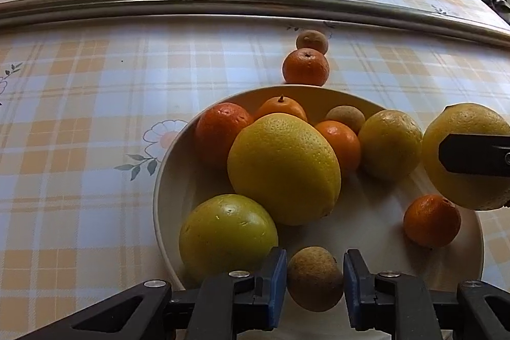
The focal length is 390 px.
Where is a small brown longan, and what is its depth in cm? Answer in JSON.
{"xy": [312, 276], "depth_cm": 13.1}
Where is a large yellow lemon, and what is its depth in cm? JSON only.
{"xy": [283, 165], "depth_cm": 18.7}
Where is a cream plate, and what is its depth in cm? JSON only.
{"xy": [366, 218], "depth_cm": 24.3}
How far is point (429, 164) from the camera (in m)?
0.20
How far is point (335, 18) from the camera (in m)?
0.40
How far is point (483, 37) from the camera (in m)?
0.47
